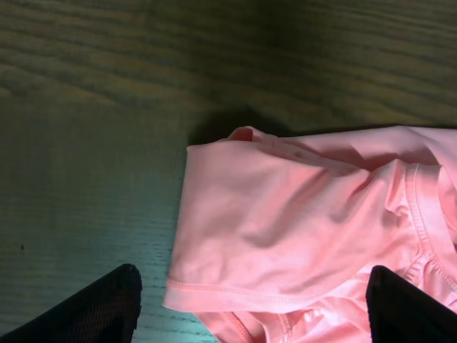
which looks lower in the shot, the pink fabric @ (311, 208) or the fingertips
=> the fingertips
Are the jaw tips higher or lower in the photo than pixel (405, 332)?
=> higher
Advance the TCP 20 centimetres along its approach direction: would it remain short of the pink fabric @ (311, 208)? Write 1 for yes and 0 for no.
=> 0
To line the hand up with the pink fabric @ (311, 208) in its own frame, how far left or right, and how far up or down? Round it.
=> 0.04 metres to the right, then 0.04 metres down
